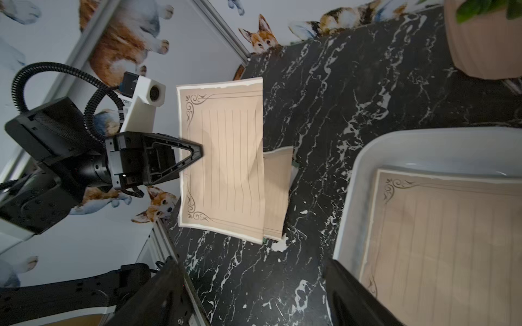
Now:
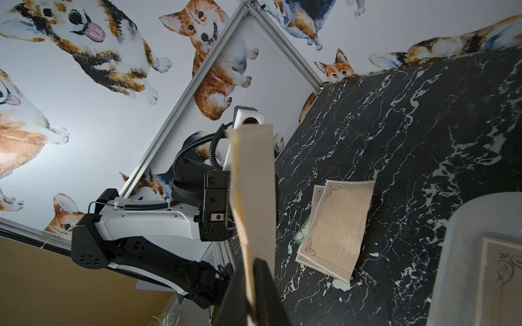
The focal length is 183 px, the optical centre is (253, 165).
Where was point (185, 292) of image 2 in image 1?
[111, 308]
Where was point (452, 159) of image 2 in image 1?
[356, 118]
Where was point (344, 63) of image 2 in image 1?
[267, 32]
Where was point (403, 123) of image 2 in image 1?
[320, 89]
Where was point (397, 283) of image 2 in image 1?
[322, 232]
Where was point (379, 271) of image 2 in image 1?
[308, 226]
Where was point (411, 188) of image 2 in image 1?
[328, 147]
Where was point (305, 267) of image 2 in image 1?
[246, 240]
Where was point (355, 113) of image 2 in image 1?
[280, 83]
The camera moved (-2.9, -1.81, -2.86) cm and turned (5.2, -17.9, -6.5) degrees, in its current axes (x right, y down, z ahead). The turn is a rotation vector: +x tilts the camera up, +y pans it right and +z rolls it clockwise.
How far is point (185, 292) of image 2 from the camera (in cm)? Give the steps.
In image 1: (111, 308)
Lens distortion: small, but non-square pixels can throw off triangulation
Depth ≈ 44.3 cm
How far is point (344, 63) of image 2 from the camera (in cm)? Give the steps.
In image 1: (267, 32)
Lens distortion: small, but non-square pixels can throw off triangulation
Depth ≈ 61.9 cm
